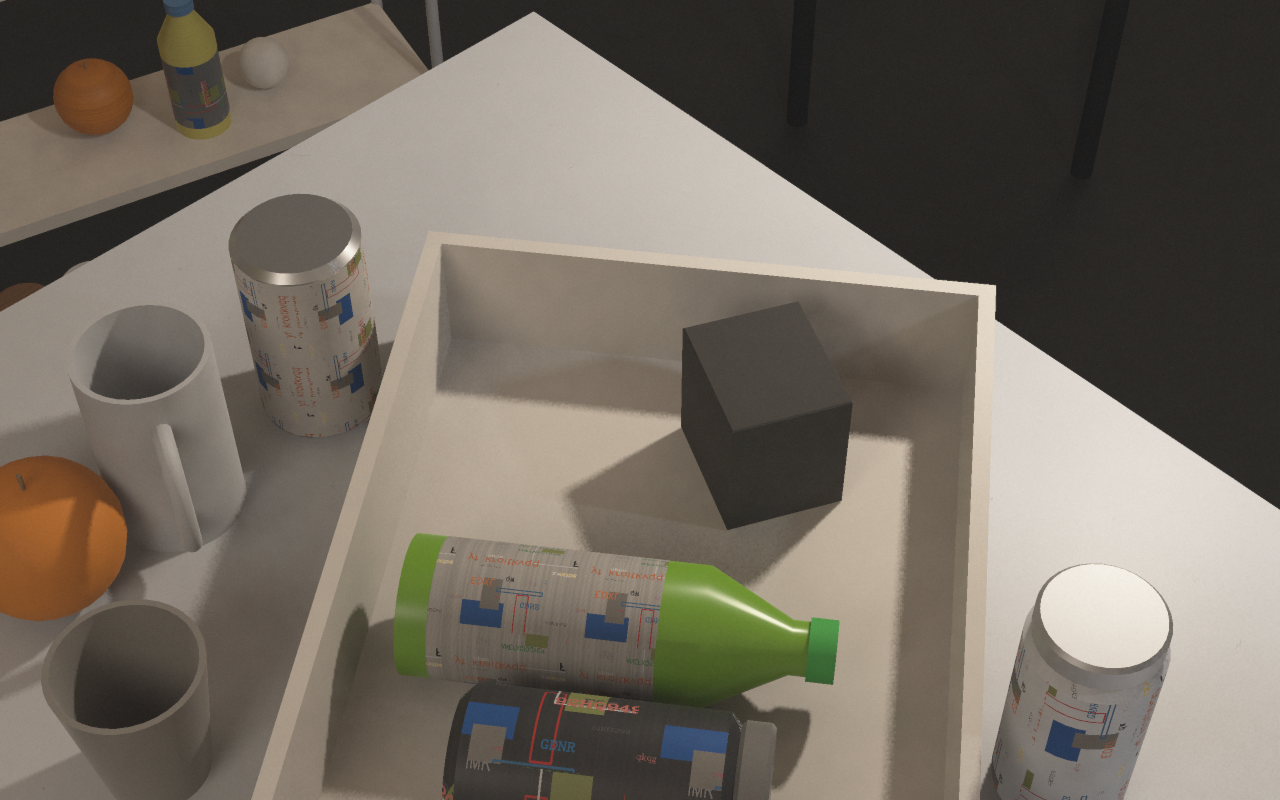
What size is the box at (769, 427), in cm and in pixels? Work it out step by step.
True size ~ 10.4 cm
Opposite edges: (741, 315), (791, 512)
Size in the image = sqrt((791 - 741)**2 + (512 - 315)**2) = 203 px
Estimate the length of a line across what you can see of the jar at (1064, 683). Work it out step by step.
True size ~ 5.9 cm
Opposite edges: (1013, 671), (1154, 705)
Size in the image = sqrt((1154 - 1013)**2 + (705 - 671)**2) = 145 px
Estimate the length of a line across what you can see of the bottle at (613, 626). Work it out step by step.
True size ~ 20.2 cm
Opposite edges: (396, 602), (836, 651)
Size in the image = sqrt((836 - 396)**2 + (651 - 602)**2) = 443 px
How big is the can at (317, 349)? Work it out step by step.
True size ~ 13.3 cm
Opposite edges: (285, 195), (336, 435)
Size in the image = sqrt((336 - 285)**2 + (435 - 195)**2) = 245 px
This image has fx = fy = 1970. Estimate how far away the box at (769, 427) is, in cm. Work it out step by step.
Depth = focal length * true size / size in the image = 1970 * 10.4 / 203 = 100.9 cm
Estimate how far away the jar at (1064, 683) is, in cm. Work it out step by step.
Depth = focal length * true size / size in the image = 1970 * 5.9 / 145 = 80.2 cm
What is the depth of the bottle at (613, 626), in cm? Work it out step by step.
Depth = focal length * true size / size in the image = 1970 * 20.2 / 443 = 89.8 cm
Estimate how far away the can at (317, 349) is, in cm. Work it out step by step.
Depth = focal length * true size / size in the image = 1970 * 13.3 / 245 = 106.9 cm
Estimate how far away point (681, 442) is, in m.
1.046
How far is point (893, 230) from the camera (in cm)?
250.0
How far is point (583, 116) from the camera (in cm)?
123.0
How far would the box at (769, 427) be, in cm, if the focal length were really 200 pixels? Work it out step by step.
Depth = focal length * true size / size in the image = 200 * 10.4 / 203 = 10.2 cm
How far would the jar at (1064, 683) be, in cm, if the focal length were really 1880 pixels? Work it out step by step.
Depth = focal length * true size / size in the image = 1880 * 5.9 / 145 = 76.5 cm
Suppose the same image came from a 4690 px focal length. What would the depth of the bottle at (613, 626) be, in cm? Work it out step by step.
Depth = focal length * true size / size in the image = 4690 * 20.2 / 443 = 213.9 cm
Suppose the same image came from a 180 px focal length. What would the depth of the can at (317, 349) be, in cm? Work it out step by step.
Depth = focal length * true size / size in the image = 180 * 13.3 / 245 = 9.8 cm
